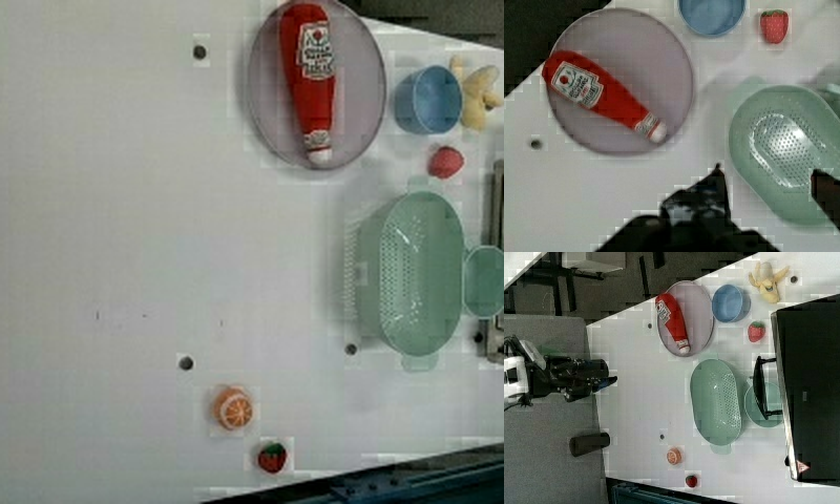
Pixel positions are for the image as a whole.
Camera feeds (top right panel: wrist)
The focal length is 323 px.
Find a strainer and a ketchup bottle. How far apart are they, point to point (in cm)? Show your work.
Strainer: at (796, 152), depth ≈ 54.0 cm
Ketchup bottle: at (602, 95), depth ≈ 50.5 cm
Offset across the image ≈ 32.5 cm
Depth offset = 54.0 - 50.5 = 3.5 cm
Distance = sqrt(offset across the image^2 + depth offset^2) = sqrt(32.5^2 + 3.5^2) = 32.7 cm
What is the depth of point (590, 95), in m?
0.501
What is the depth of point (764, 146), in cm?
54.1
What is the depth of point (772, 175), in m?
0.539
